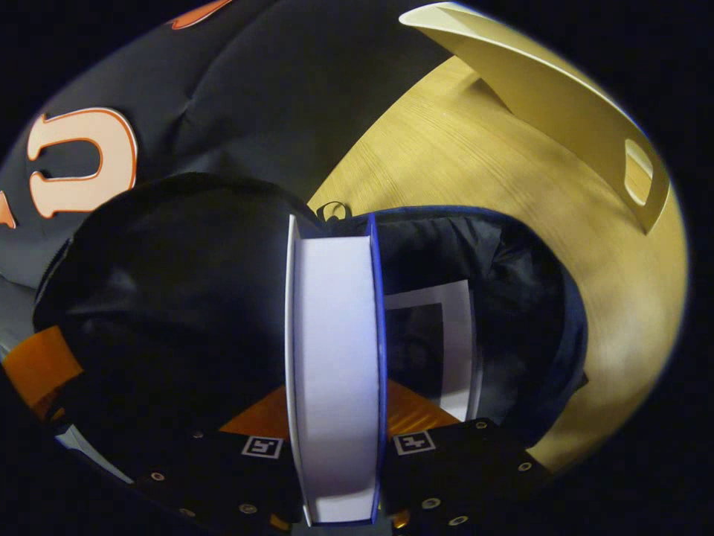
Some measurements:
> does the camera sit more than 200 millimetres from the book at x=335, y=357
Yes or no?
No.
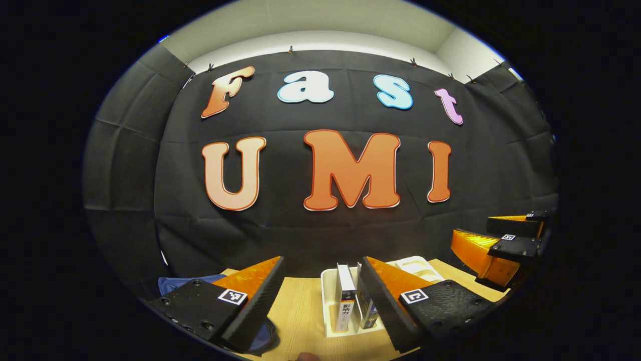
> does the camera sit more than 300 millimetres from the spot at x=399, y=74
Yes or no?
Yes.
